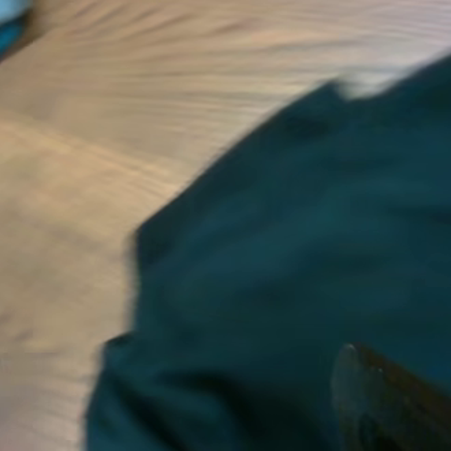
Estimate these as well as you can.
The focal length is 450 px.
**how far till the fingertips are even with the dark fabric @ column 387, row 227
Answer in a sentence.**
The along-axis distance from the fingertips to the dark fabric @ column 387, row 227 works out to 16.6 cm.

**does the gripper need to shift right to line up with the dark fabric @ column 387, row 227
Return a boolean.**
true

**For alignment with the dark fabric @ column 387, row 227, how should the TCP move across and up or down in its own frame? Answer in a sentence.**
To center the dark fabric @ column 387, row 227 on the tool axis, the gripper moves 13.7 cm right and 5.3 cm down.

